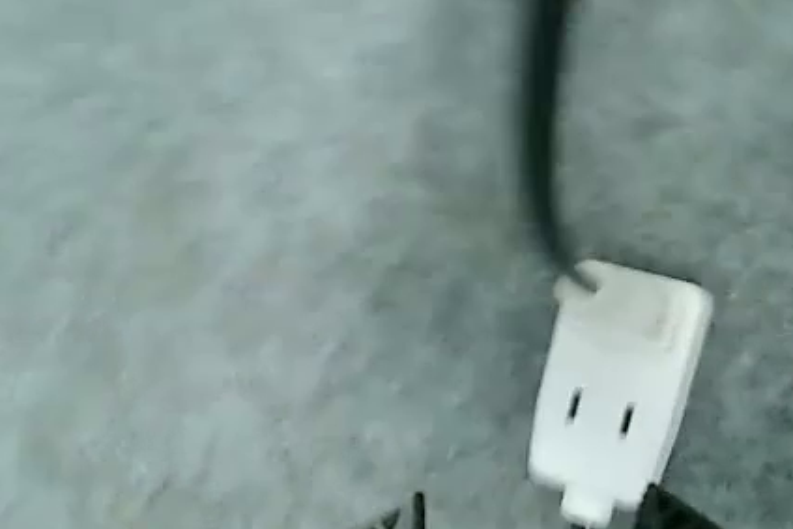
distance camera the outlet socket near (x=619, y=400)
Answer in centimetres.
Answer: It's about 19.0 centimetres away.
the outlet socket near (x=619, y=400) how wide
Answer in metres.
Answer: roughly 0.033 metres
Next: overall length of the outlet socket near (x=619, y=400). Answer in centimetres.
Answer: Probably 5.9 centimetres.
